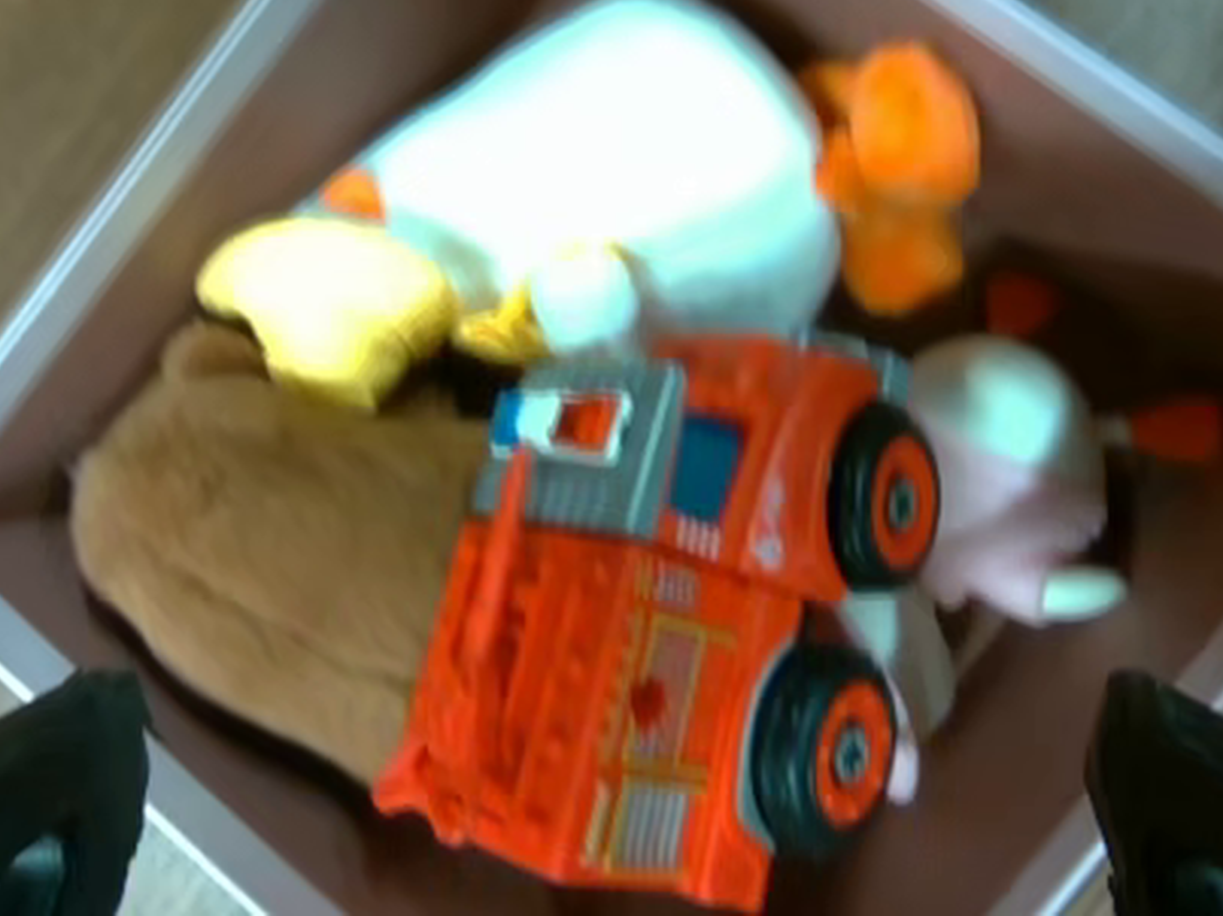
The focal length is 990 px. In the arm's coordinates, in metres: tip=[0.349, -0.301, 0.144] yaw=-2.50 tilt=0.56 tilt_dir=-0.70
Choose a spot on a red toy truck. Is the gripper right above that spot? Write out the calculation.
Red toy truck: pixel (653, 738)
Spot straight below the gripper: (664, 636)
Gap right in the image: about -0.001 m
Gap up in the image: about -0.014 m
Image right, in the arm's axes = (cos(yaw), sin(yaw)) = (cos(-2.50), sin(-2.50)) = (-0.801, -0.598)
Image up, in the arm's axes = (-sin(yaw), cos(yaw)) = (0.598, -0.801)
Move = gap right * image right + gap up * image up = -0.001 * (-0.801, -0.598) + (-0.014) * (0.598, -0.801) = (-0.008, 0.012) m
Goal = tip + move = (0.349, -0.301) + (-0.008, 0.012) = (0.341, -0.289) m
Distance to move = sqrt((-0.008)^2 + 0.012^2) = 0.014 m
Lined up (within 0.02 m)? 0.014 < 0.02, so yes
